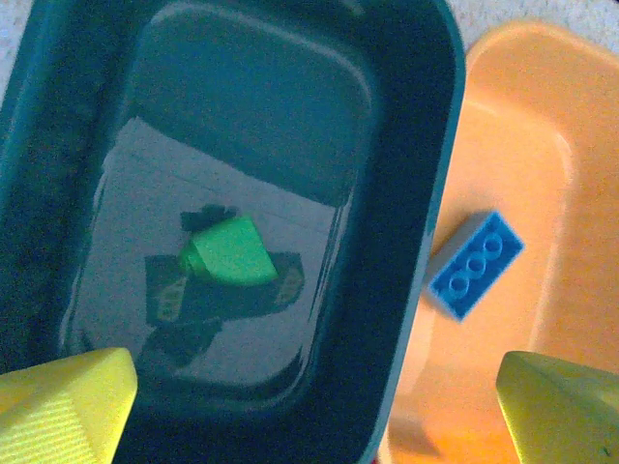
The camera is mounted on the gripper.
1. From the camera's view, which way should the green lego at <227, 253> not be slid if it is meant to get closer to the blue lego at <476, 263> sideways: right or left?
Left
2. Seen from the camera, does reaching the blue lego at <476, 263> from its right put the hand between the green lego at <227, 253> and the blue lego at <476, 263>?
No
